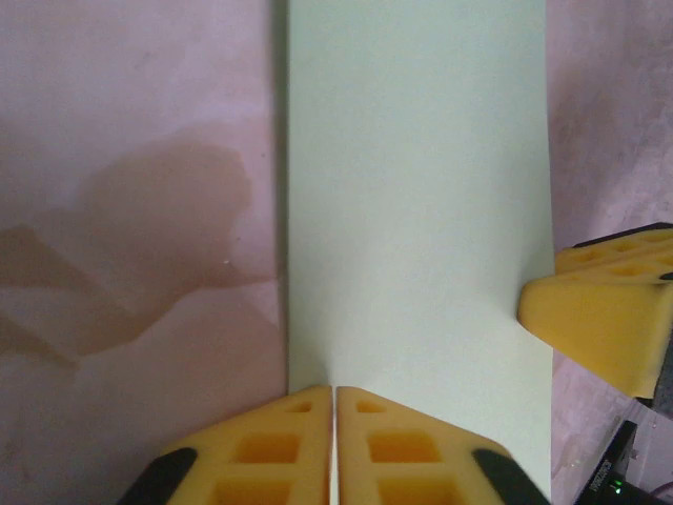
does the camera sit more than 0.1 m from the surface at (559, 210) yes
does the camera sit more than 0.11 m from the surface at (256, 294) no
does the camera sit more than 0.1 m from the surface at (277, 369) no
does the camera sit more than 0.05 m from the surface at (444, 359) yes
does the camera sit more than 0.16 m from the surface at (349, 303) no
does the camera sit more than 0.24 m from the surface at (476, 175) no
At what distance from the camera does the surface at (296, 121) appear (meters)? roughly 0.073 m
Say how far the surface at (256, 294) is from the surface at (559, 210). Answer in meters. roughly 0.145 m
